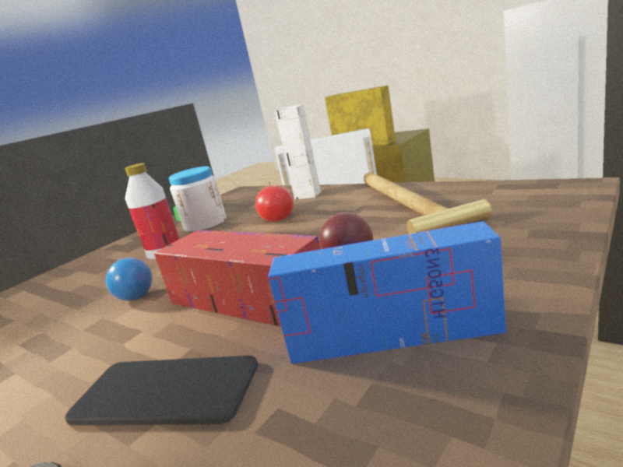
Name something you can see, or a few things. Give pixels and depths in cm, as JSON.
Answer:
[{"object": "box", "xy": [298, 152], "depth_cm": 84.2}, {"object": "phone", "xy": [166, 392], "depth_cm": 36.0}, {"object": "hammer", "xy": [429, 207], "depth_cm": 61.0}]

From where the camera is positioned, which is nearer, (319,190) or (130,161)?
(319,190)

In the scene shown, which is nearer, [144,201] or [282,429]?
[282,429]

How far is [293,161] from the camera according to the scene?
2.799ft

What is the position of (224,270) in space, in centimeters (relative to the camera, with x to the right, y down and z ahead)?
(-9.1, 3.9, 45.0)

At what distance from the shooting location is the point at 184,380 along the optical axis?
0.370 meters

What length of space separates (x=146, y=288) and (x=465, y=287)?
1.324 feet

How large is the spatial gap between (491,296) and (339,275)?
0.401ft

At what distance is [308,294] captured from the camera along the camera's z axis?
35.0 centimetres

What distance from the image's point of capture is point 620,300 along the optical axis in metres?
1.478

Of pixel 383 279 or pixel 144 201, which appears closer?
pixel 383 279

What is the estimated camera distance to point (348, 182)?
192.0 centimetres

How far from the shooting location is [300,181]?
2.839ft

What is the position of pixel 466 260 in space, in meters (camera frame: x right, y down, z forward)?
(0.120, 0.021, 0.334)

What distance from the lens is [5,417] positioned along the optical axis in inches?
15.24

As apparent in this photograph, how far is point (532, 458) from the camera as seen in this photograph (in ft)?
0.811

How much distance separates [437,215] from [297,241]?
8.53 inches

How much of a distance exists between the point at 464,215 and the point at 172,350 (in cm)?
39.5
